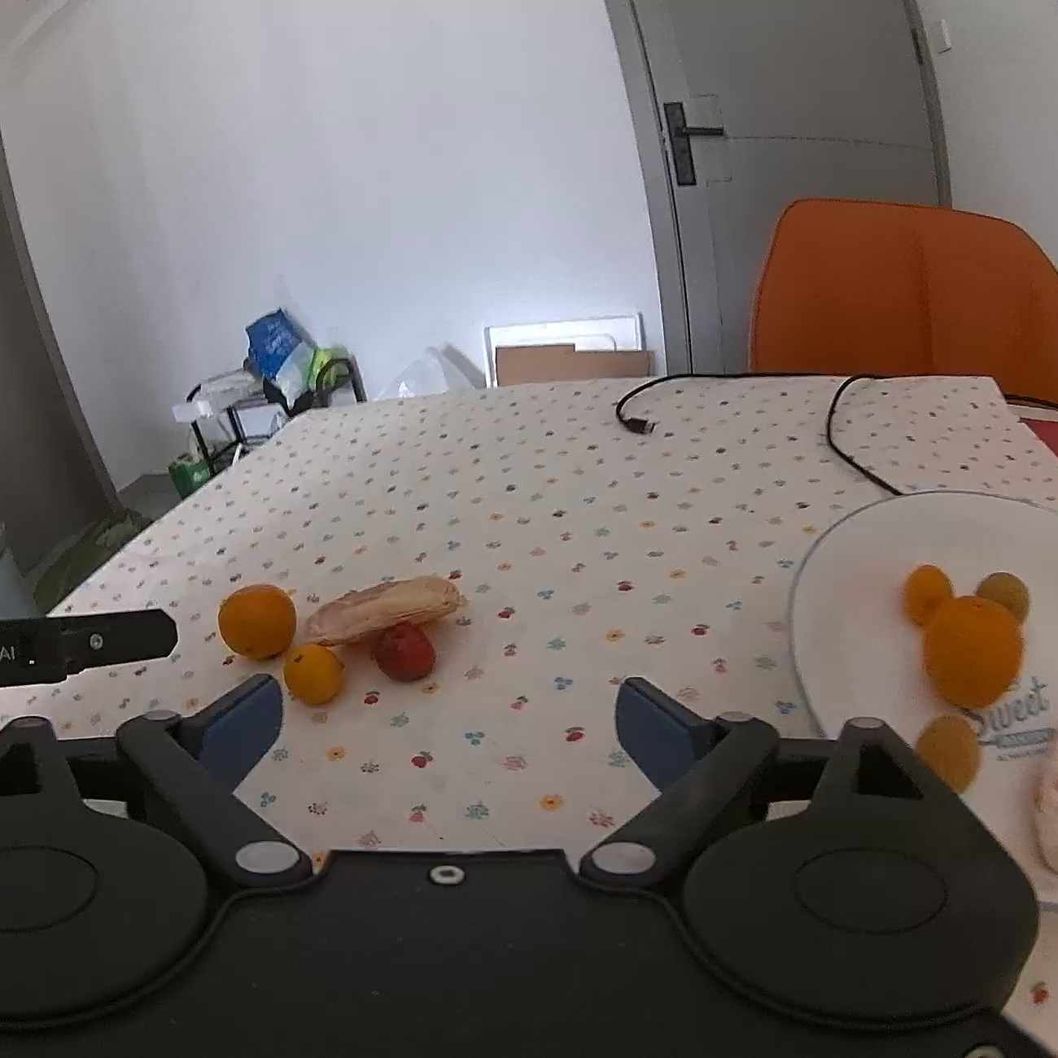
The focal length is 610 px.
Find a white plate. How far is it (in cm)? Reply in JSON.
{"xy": [857, 652], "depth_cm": 18.5}
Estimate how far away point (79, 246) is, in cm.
203.1
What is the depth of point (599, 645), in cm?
24.5
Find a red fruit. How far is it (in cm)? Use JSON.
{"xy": [404, 652], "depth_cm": 24.7}
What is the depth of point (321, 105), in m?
1.490
